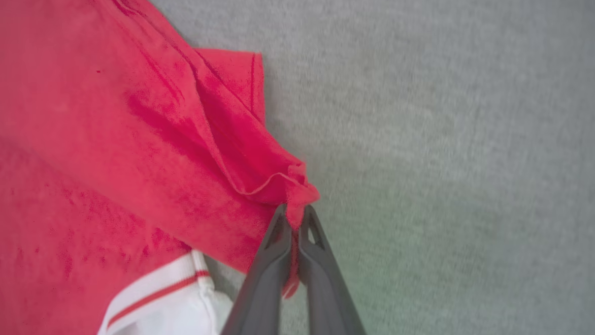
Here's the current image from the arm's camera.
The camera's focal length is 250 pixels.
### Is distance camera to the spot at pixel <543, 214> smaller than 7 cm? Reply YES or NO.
NO

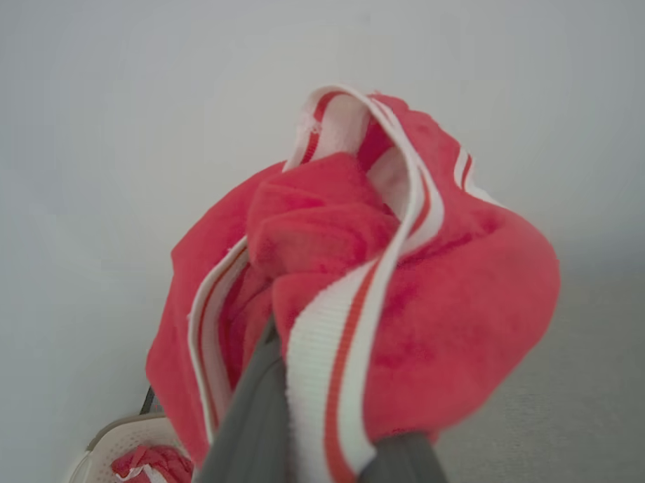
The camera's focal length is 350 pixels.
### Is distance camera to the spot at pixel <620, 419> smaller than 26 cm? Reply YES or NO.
NO

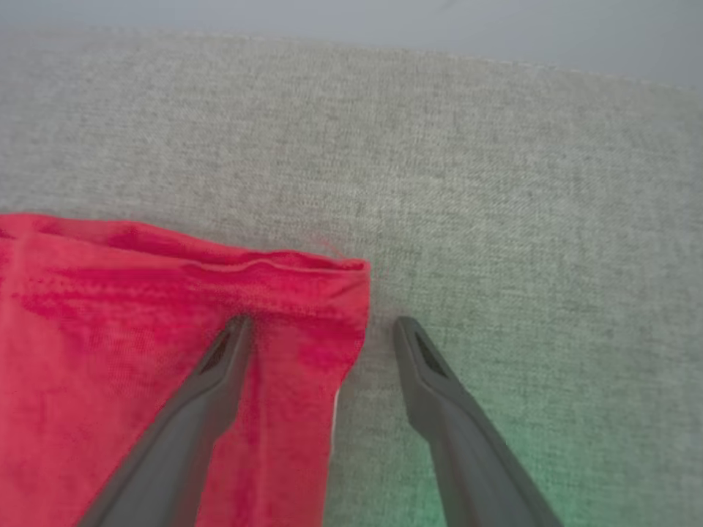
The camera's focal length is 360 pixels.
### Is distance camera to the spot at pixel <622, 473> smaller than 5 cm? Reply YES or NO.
NO

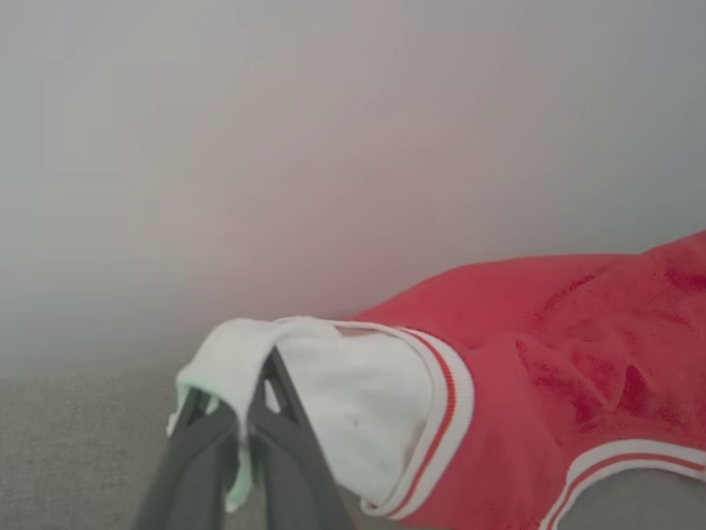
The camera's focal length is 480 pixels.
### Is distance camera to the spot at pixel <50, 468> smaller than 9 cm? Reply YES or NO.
NO

